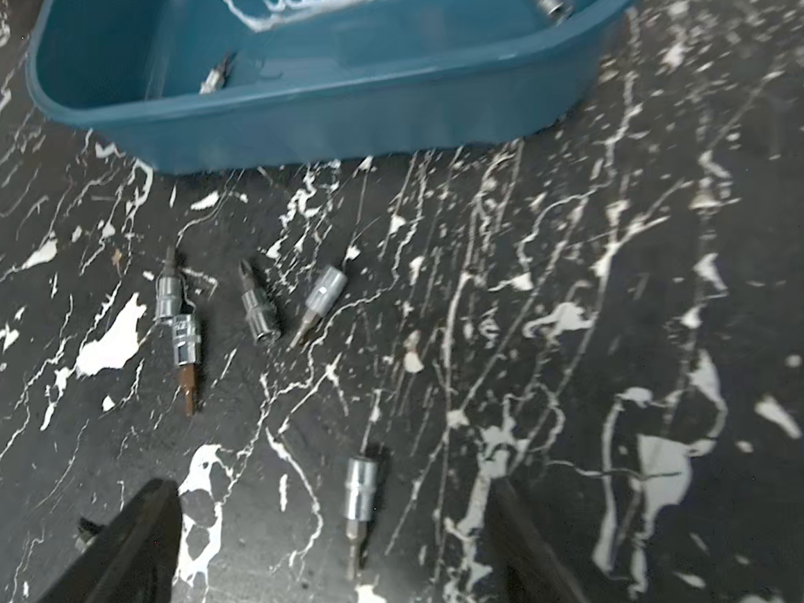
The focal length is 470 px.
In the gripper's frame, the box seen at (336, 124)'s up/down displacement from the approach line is 44 millimeters up.
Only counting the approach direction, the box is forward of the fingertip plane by 113 millimeters.
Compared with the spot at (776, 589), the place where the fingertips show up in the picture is higher.
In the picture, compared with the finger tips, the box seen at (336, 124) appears higher.
